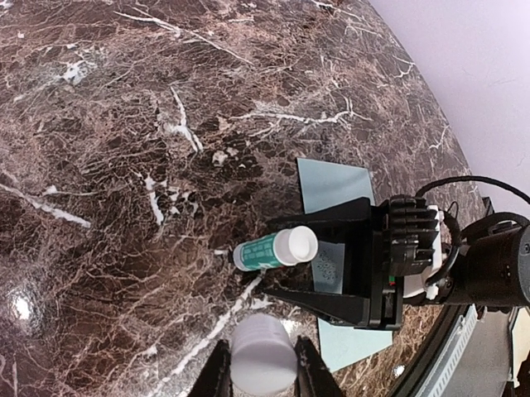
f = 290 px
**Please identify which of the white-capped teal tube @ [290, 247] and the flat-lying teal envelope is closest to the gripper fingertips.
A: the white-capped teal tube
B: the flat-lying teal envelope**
A

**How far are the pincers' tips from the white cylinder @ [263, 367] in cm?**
1.3 centimeters

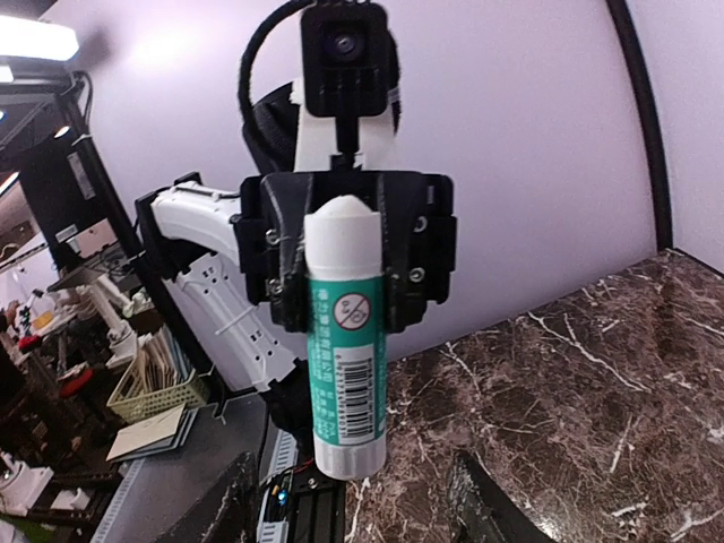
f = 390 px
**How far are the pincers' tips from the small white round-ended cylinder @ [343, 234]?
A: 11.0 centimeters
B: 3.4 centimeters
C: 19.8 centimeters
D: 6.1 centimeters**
D

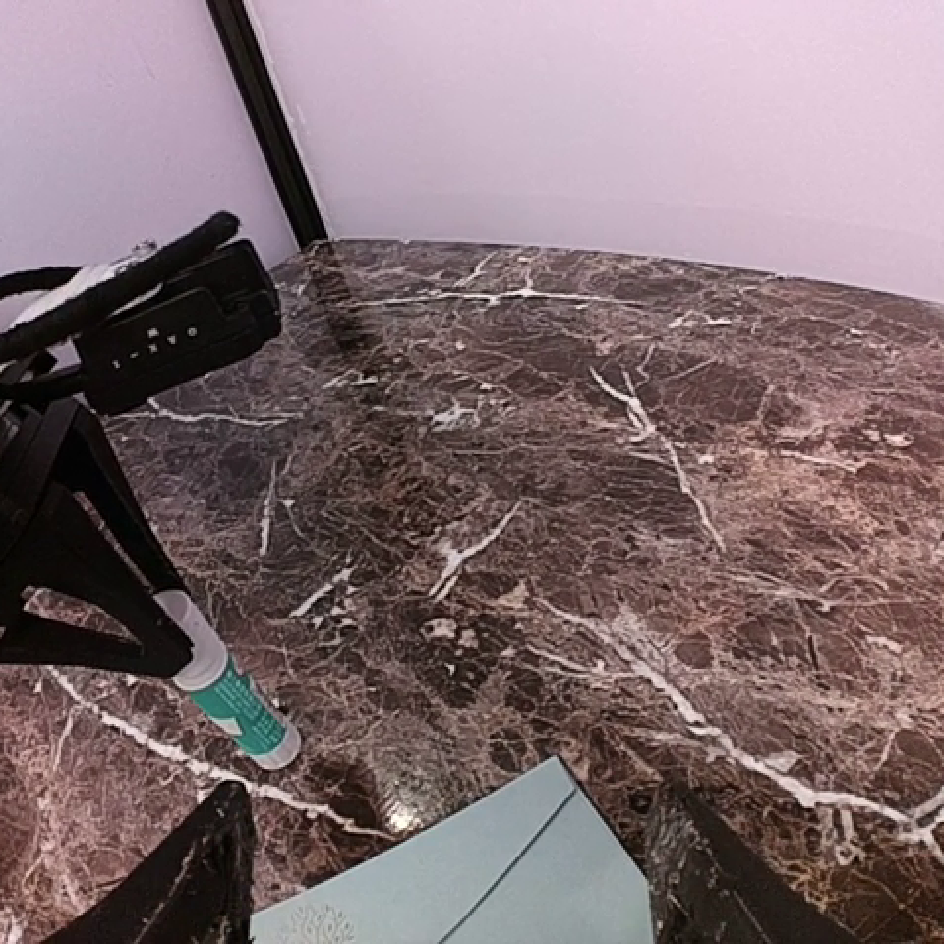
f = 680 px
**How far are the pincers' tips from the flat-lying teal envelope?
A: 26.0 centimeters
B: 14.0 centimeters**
B

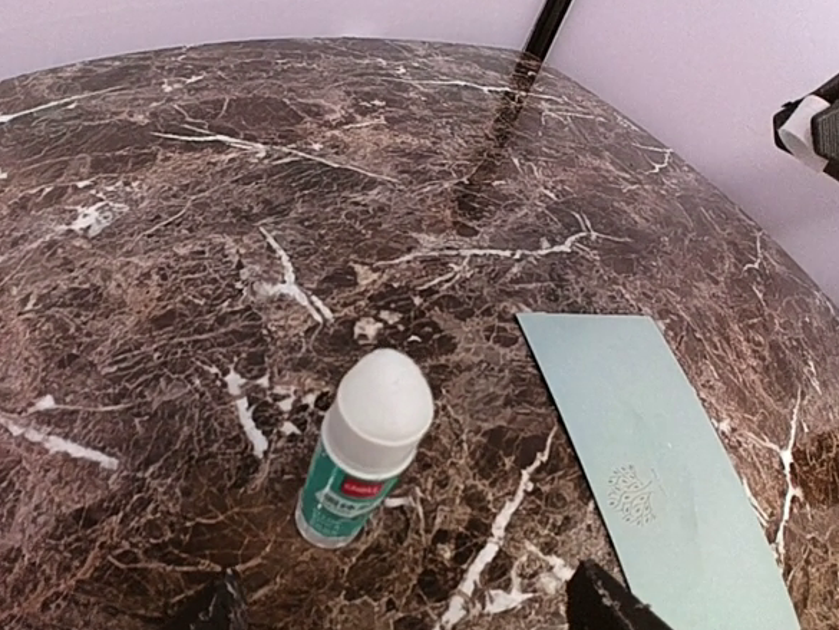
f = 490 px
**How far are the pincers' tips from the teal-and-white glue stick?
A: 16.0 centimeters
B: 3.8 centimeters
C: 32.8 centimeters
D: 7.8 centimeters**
B

